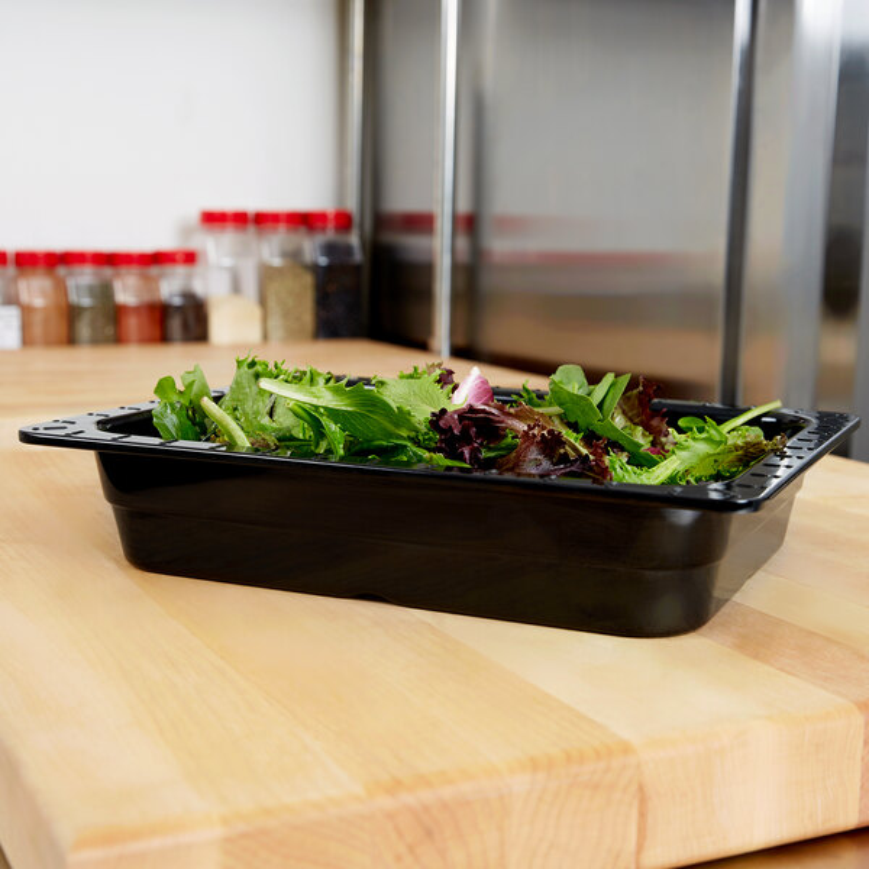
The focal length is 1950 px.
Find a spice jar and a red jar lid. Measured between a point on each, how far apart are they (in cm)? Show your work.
Spice jar: pixel (231, 278), depth ≈ 257.8 cm
Red jar lid: pixel (280, 219), depth ≈ 249.9 cm
Gap in the image plane ≈ 10.0 cm
Depth gap = 257.8 − 249.9 = 7.9 cm
Total distance = √(gap in the image plane² + depth gap²) = √(10.0² + 7.9²) = 12.7 cm
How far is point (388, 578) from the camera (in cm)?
127.3
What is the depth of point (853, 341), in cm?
186.2
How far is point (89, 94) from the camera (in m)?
2.49
